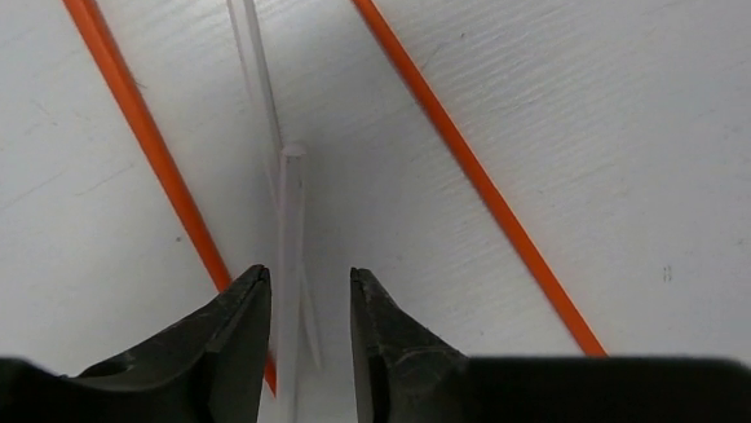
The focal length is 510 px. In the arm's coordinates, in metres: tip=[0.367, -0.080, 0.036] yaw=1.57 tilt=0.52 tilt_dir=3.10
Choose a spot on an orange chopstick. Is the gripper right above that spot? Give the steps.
Orange chopstick: pixel (135, 101)
Where the gripper would land: (311, 242)
Gap right in the image: about -0.053 m
Gap up in the image: about 0.048 m
Image right, in the arm's axes = (cos(yaw), sin(yaw)) = (cos(1.57), sin(1.57)) = (0.001, 1.000)
Image up, in the arm's axes = (-sin(yaw), cos(yaw)) = (-1.000, 0.001)
Move = gap right * image right + gap up * image up = -0.053 * (0.001, 1.000) + 0.048 * (-1.000, 0.001) = (-0.048, -0.053) m
Target = tip + move = (0.367, -0.080) + (-0.048, -0.053) = (0.319, -0.133) m
Length of the move = sqrt((-0.048)^2 + (-0.053)^2) = 0.072 m
Lined up (within 0.02 m)? 0.072 >= 0.02, so no
